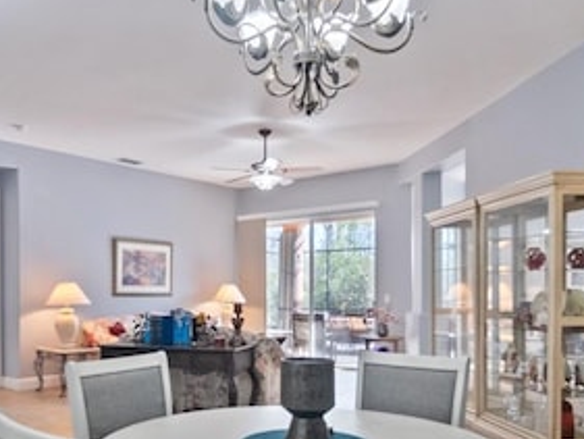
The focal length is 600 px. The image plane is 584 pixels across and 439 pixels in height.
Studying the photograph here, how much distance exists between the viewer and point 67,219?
23.7 feet

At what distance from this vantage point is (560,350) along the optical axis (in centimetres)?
397

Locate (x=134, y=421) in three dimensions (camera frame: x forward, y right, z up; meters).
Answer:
(2.08, -0.58, -0.74)

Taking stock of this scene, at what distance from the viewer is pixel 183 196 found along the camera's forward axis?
343 inches

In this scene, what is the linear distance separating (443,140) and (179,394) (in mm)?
3830

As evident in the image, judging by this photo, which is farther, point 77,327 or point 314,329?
point 314,329

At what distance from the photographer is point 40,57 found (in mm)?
4325

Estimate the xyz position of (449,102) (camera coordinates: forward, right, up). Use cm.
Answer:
(554, 134, 96)

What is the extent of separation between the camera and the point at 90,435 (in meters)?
1.91

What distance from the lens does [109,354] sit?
16.4 ft

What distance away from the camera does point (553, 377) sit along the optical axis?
3.94m

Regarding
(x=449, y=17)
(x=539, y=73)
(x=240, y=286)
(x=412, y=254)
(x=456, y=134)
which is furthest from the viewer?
(x=240, y=286)

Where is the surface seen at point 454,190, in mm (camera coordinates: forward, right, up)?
(7658, 1951, 297)

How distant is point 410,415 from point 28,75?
3.92m

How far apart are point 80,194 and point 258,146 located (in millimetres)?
2339

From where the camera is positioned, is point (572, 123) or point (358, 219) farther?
point (358, 219)

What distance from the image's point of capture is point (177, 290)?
27.7ft

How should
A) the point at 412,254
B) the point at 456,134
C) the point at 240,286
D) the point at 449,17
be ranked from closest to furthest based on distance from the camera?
1. the point at 449,17
2. the point at 456,134
3. the point at 412,254
4. the point at 240,286

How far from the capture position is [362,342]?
808 centimetres

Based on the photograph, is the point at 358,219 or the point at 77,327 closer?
the point at 77,327

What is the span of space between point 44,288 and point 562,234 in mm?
5490

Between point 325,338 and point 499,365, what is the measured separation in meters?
4.02

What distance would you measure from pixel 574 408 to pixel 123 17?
12.4 feet
